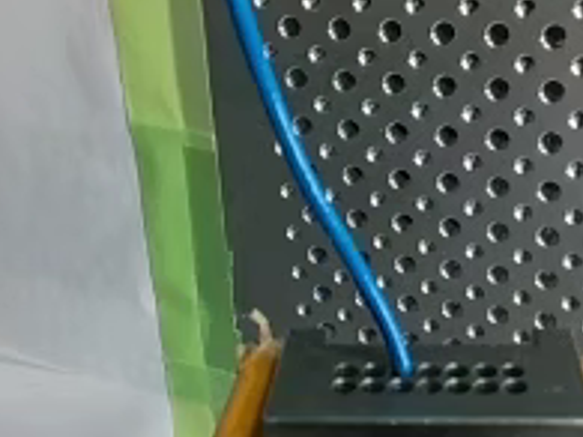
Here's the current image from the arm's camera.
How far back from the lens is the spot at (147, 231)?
16.8 inches.
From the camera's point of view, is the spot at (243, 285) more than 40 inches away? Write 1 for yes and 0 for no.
0
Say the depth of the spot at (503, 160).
13.3 inches.
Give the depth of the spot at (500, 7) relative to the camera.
12.3 inches.
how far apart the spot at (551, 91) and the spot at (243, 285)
6.7 inches.
